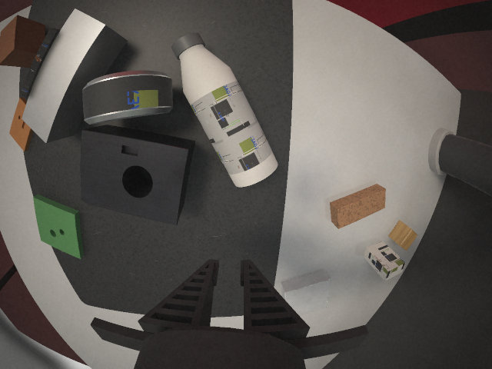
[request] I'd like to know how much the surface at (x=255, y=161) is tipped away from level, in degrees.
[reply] 10
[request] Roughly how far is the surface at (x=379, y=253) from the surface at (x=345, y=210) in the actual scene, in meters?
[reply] 0.14
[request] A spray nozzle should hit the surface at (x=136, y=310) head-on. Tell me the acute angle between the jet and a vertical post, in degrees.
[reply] 2
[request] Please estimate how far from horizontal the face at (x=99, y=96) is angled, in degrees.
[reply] 7
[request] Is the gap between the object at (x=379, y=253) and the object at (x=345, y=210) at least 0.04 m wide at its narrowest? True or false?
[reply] True
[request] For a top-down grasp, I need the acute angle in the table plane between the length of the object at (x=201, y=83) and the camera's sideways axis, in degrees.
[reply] 63
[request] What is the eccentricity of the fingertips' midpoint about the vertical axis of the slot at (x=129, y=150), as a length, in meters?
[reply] 0.11
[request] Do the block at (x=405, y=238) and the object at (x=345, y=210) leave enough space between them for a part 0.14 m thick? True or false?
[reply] False
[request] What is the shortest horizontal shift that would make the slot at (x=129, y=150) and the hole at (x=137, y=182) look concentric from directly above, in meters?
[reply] 0.03
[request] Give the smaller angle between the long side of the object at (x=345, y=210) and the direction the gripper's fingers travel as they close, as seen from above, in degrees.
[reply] 16
